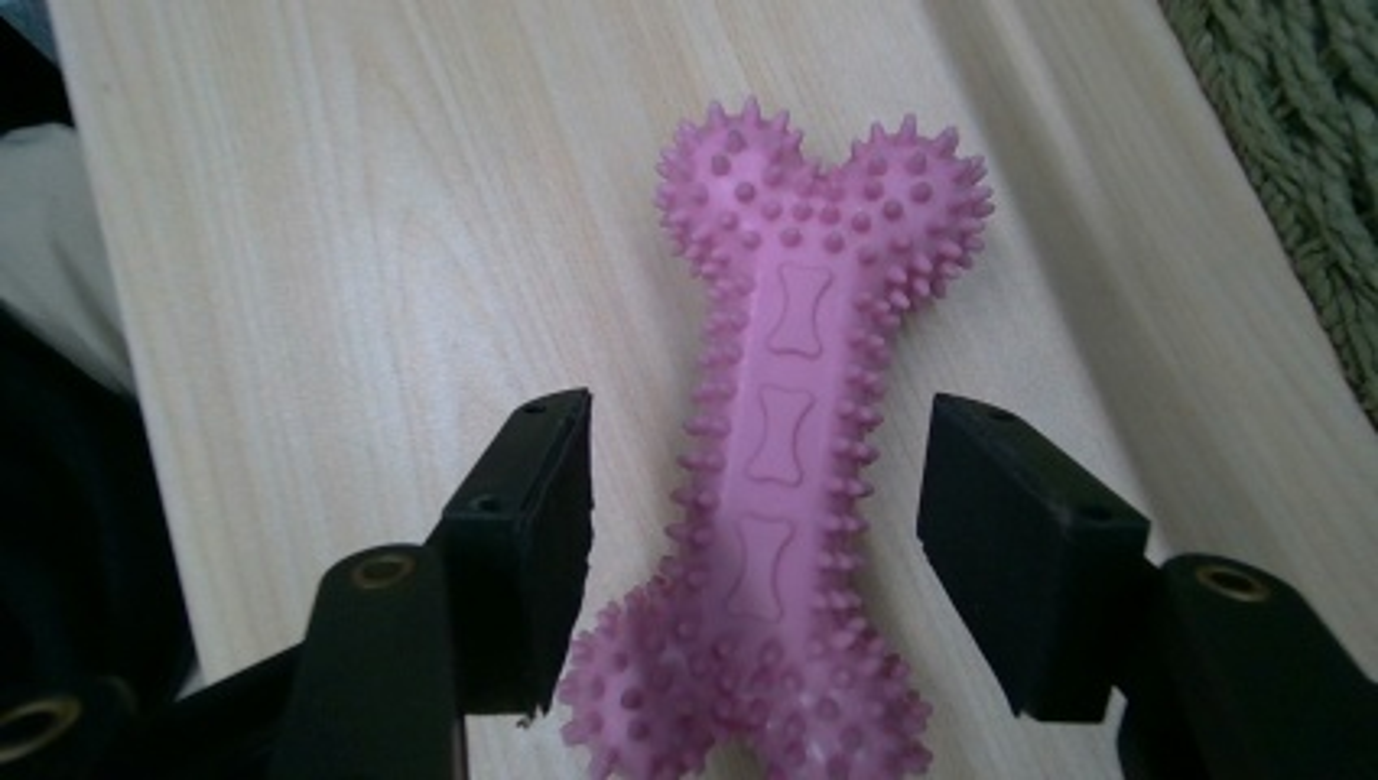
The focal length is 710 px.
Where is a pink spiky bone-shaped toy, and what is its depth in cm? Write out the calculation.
Pixel: (739, 651)
Endpoints: (743, 735), (807, 163)
Span in the image = sqrt((807 - 743)**2 + (735 - 163)**2) = 576 px
Physical span ~ 9.3 cm
Distance from the camera = focal length * physical span / span in the image = 710 * 9.3 / 576 = 11.5 cm
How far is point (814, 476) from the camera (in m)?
0.111
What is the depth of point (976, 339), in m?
0.139
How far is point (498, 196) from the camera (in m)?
0.152
